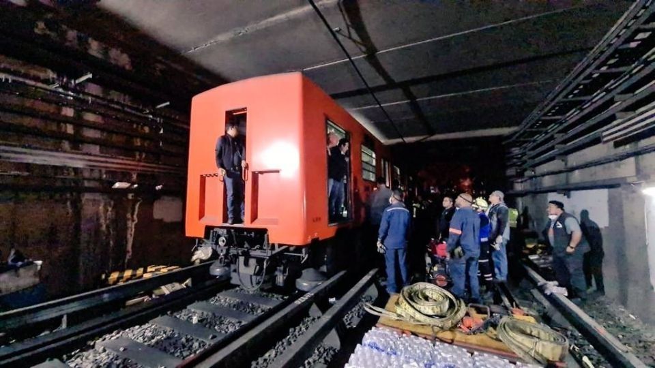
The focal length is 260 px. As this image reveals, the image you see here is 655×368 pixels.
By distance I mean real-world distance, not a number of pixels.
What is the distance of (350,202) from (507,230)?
3403 millimetres

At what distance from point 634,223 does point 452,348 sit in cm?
412

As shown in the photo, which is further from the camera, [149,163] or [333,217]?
[149,163]

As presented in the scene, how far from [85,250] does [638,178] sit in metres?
9.03

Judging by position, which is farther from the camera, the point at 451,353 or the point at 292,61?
the point at 292,61

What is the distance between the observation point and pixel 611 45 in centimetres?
328

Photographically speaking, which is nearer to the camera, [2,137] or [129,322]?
[129,322]

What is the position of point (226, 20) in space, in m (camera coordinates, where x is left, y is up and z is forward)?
(1.52, 2.47, 3.98)

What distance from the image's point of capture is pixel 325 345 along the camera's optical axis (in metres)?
2.99

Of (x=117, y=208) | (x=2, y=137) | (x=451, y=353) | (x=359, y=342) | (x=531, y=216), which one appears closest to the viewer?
(x=451, y=353)

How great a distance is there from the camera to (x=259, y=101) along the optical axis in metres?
3.68

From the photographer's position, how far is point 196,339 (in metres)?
2.97

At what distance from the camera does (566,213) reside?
5242 millimetres

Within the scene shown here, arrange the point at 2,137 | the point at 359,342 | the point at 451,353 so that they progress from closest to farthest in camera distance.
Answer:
the point at 451,353 < the point at 359,342 < the point at 2,137

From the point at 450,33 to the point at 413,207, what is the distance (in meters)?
6.99

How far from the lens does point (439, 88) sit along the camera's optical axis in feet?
21.1

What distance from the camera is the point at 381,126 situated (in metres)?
9.85

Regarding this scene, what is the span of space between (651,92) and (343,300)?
4337 mm

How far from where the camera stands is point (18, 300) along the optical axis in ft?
11.9

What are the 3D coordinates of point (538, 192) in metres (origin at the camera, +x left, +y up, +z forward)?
(-6.43, -0.26, 8.05)

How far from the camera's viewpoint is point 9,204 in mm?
3979

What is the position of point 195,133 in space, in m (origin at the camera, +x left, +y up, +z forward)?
(2.06, 0.79, 4.12)

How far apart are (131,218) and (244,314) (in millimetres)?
3935
